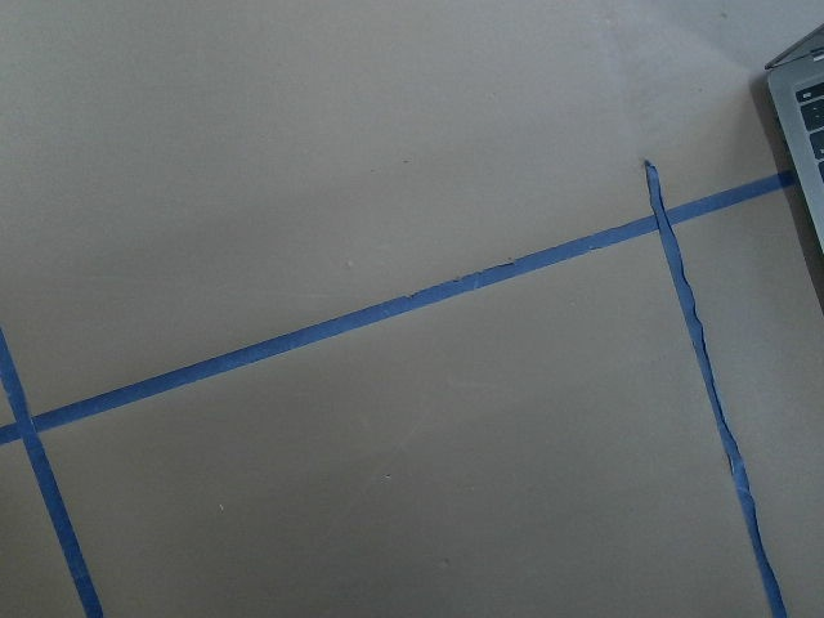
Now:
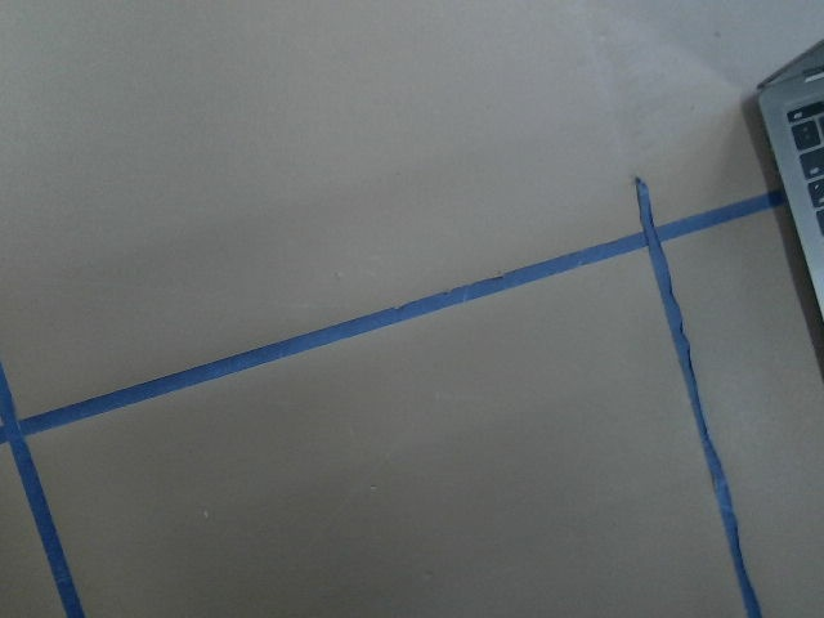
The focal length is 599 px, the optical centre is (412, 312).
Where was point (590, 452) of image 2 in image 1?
[605, 437]
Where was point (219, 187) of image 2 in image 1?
[227, 178]
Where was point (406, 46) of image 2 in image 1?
[411, 33]
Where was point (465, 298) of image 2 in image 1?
[476, 284]
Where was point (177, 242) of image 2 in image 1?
[186, 235]
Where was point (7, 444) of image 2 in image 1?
[20, 441]
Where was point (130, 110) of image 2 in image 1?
[136, 103]
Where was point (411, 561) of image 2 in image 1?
[428, 551]
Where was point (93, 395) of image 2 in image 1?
[105, 390]
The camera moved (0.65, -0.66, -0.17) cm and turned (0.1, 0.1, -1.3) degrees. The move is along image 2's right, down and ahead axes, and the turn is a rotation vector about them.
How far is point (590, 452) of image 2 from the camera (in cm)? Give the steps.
Match in image 1: (605, 437)
Lens distortion: small
Without the rotation = (605, 437) rotated by (-0.1, -0.1, 1.3) degrees = (601, 442)
Shift in x = 601 - 590 = 11 px
Pixels from centre = 601 - 412 = 189 px
Depth = (focal length · move right - pixels from centre · move ahead) / shift = (599 · 0.65 - 189 · (-0.17)) / 11 = (389.35 - (-32.13)) / 11 = 421.48 / 11 = 38.3 cm
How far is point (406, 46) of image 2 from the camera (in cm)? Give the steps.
Match in image 1: (411, 33)
Lens distortion: small
Without the rotation = (411, 33) rotated by (-0.1, -0.1, 1.3) degrees = (416, 34)
Shift in y = 34 - 46 = -12 px
Pixels from centre = 34 - 312 = -278 px
Depth = (focal length · move down - pixels from centre · move ahead) / shift = (599 · (-0.66) - (-278) · (-0.17)) / (-12) = (-395.34 - 47.26) / (-12) = -442.6 / (-12) = 36.9 cm
